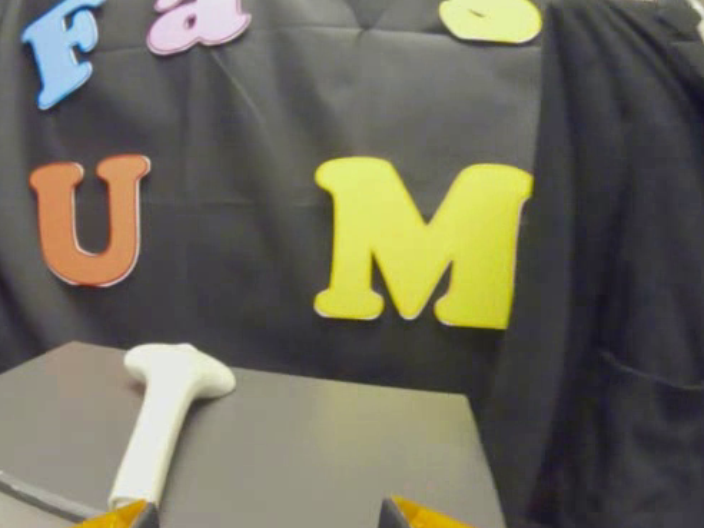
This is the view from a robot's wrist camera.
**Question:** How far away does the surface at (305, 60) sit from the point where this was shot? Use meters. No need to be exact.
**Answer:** 0.77

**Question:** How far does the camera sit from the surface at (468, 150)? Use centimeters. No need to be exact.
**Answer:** 75

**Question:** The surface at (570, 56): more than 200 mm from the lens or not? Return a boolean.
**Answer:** true

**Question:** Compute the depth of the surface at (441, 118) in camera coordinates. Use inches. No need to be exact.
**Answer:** 30

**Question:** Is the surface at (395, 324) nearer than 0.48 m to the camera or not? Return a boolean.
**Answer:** false

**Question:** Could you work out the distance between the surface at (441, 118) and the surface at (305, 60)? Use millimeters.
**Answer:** 271

